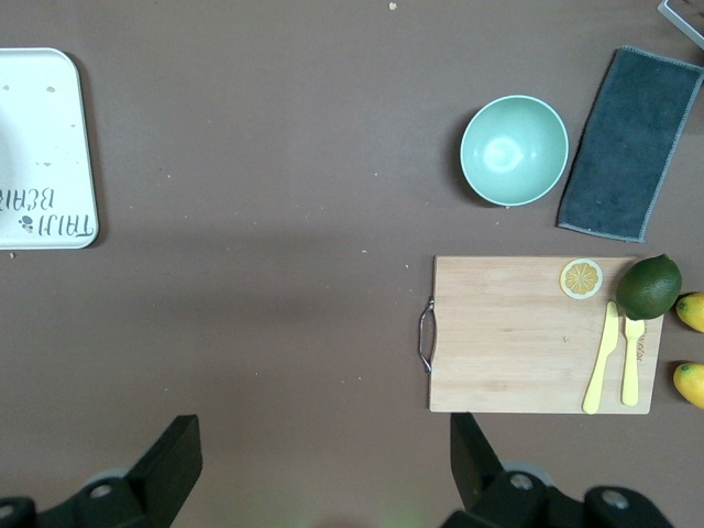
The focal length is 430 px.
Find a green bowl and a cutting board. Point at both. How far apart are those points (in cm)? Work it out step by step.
Green bowl: at (514, 147), depth: about 56.2 cm
Cutting board: at (517, 343), depth: about 61.3 cm
Offset across the image: about 27.0 cm
Depth offset = 61.3 - 56.2 = 5.1 cm
Total distance = sqrt(offset across the image^2 + depth offset^2) = sqrt(27.0^2 + 5.1^2) = 27.5 cm
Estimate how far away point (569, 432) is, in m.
0.645
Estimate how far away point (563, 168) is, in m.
0.526
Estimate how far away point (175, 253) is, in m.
0.610
